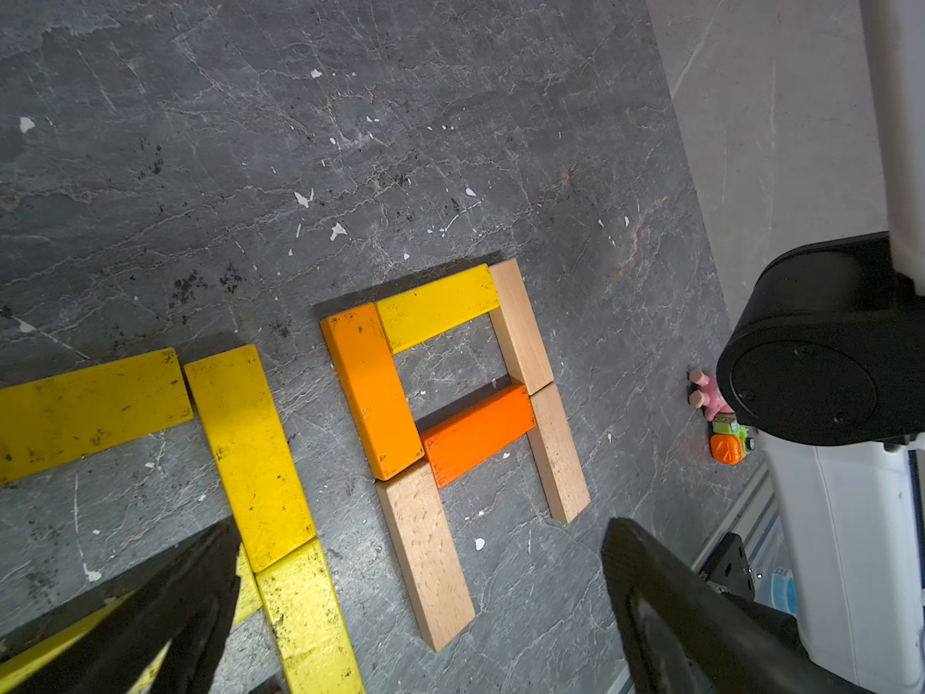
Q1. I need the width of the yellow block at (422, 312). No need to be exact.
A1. 3 cm.

